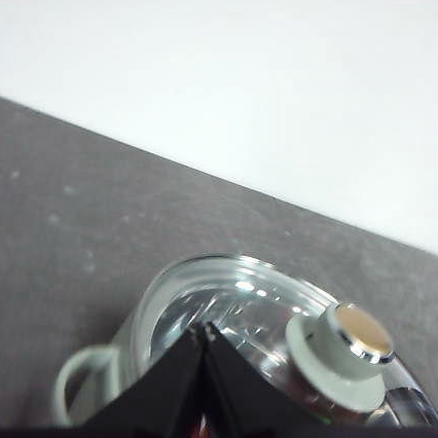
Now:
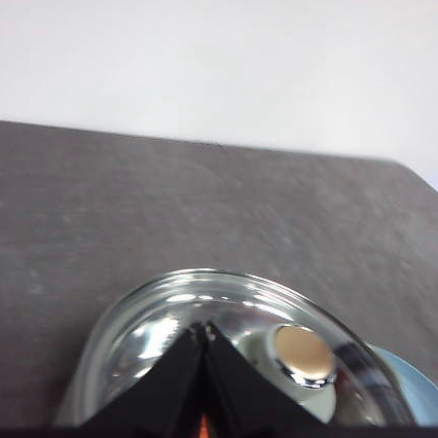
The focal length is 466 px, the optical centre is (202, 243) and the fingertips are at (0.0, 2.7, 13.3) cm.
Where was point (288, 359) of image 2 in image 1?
[348, 331]
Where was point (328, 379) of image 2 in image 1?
[385, 359]
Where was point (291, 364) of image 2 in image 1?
[352, 334]
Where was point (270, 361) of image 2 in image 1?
[330, 331]
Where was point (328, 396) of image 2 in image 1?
[378, 383]
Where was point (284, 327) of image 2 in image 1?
[345, 307]
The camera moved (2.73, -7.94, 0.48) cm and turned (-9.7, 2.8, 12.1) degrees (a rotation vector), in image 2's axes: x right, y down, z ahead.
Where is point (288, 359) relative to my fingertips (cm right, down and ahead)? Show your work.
Match in image 1: (348, 331)
Lens distortion: small
Without the rotation = (348, 331) rotated by (9.7, -2.8, -12.1) degrees = (328, 222)
Parallax in y = 222 - 359 = -137 px
Pixels from centre = 222 - 243 = -21 px
Depth = (focal length * move down - pixels from centre * move ahead) / parallax = (466 * (-7.94) - (-21) * 0.48) / (-137) = (-3700.04 - (-10.08)) / (-137) = -3689.96 / (-137) = 26.9 cm
Right of the camera = (x - centre x) * depth / focal length = (288 - 202) * 26.9 / 466 = 5.0 cm
Down from the camera = (y - centre y) * depth / focal length = (359 - 243) * 26.9 / 466 = 6.7 cm
Offset = (right, down, depth) - fingertips = (5.0, 6.7, 26.9) - (0.0, 2.7, 13.3) = (5.0, 4.0, 13.6) cm
Between the fingers? no
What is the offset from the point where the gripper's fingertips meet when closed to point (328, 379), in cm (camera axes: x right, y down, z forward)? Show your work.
Match in image 1: (385, 359)
Lens distortion: small
Without the rotation = (385, 359) rotated by (9.7, -2.8, -12.1) degrees = (367, 240)
Parallax in y = 240 - 379 = -139 px
Pixels from centre = 240 - 243 = -3 px
Depth = (focal length * move down - pixels from centre * move ahead) / parallax = (466 * (-7.94) - (-3) * 0.48) / (-139) = (-3700.04 - (-1.44)) / (-139) = -3698.6 / (-139) = 26.6 cm
Right of the camera = (x - centre x) * depth / focal length = (328 - 202) * 26.6 / 466 = 7.2 cm
Down from the camera = (y - centre y) * depth / focal length = (379 - 243) * 26.6 / 466 = 7.8 cm
Offset = (right, down, depth) - fingertips = (7.2, 7.8, 26.6) - (0.0, 2.7, 13.3) = (7.2, 5.1, 13.3) cm
Between the fingers? no
